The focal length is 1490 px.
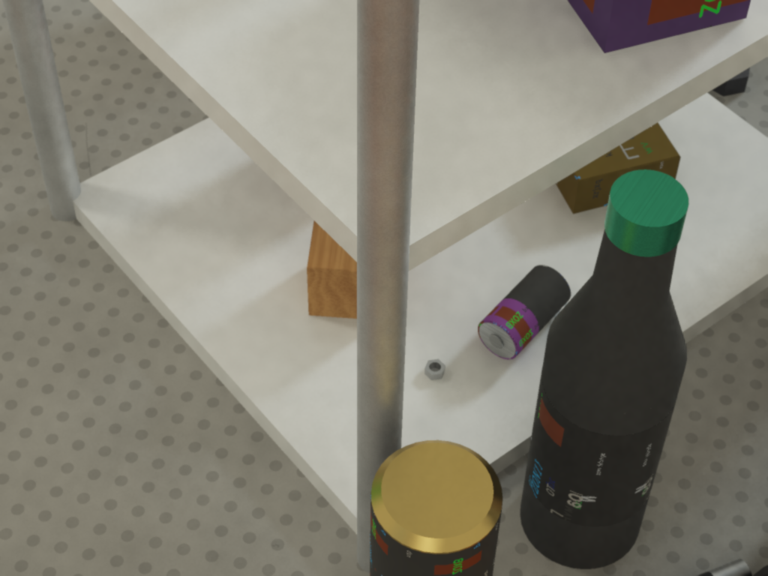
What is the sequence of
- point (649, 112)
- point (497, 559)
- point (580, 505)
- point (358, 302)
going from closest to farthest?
point (358, 302)
point (649, 112)
point (580, 505)
point (497, 559)

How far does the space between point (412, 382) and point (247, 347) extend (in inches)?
3.52

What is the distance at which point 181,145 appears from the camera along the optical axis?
2.916 ft

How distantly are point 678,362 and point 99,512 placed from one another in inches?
11.85

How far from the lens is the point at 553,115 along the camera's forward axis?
2.010 ft

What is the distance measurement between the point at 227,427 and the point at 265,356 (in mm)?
43

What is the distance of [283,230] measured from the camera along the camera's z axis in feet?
2.776

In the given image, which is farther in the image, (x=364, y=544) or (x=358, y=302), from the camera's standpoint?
(x=364, y=544)

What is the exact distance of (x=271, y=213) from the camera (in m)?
0.854

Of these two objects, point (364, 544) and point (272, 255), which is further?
point (272, 255)

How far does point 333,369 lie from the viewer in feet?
2.571

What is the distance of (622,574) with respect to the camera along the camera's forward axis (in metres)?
0.725

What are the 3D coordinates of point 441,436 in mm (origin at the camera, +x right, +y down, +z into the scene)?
(29, 75, 758)

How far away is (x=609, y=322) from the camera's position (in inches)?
23.76

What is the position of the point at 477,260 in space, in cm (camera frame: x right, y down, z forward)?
(5.2, -1.5, 83.4)

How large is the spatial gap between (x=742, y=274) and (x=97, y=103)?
406mm

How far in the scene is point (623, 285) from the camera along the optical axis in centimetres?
58.7
